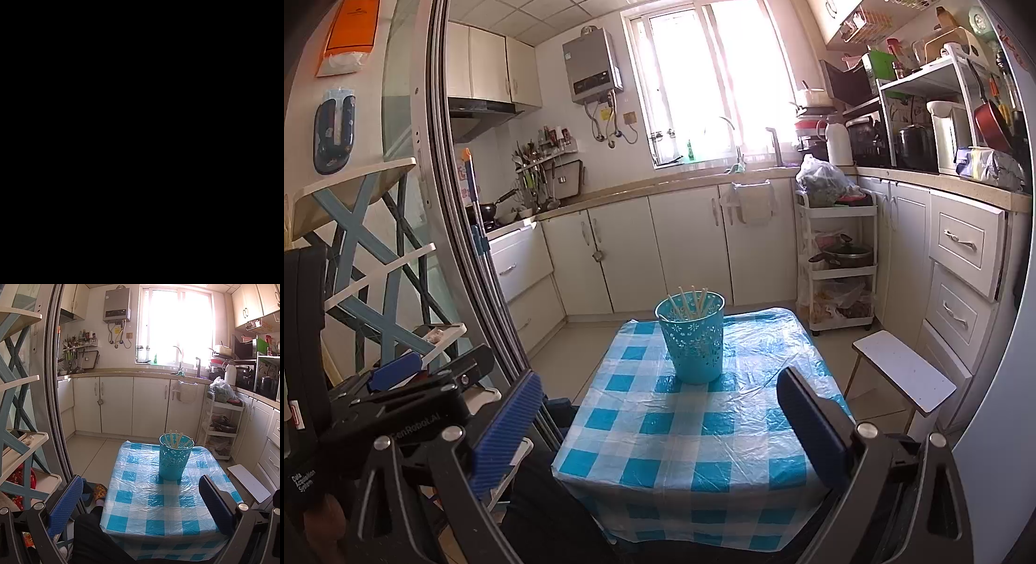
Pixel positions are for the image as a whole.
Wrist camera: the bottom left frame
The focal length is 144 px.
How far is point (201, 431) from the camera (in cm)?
140.5
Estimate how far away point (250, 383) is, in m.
1.120
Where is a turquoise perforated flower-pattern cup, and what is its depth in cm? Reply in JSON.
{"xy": [175, 459], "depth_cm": 49.5}
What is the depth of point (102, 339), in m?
1.616
